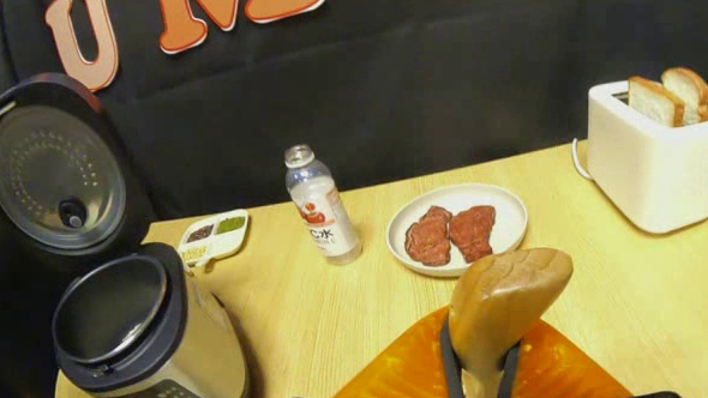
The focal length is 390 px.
Distance from pixel (619, 379) to pixel (346, 186), in mm? A rough figure will do. Spell it out.
Six hundred seventy millimetres

Tell me: pixel (619, 379) or pixel (231, 187), which is nearer the camera?
Pixel (619, 379)

Tell me the distance from the camera to pixel (645, 332). I need it in mm. A rough figure will do. Spell it out.
Two hundred eighty-six millimetres

Figure out whether pixel (346, 186) or pixel (612, 329) is nearer the camera.
Pixel (612, 329)

Estimate the distance between the camera and pixel (671, 79). I need it in mm. A rough figure will do. Spell it out.
Three hundred twenty-three millimetres

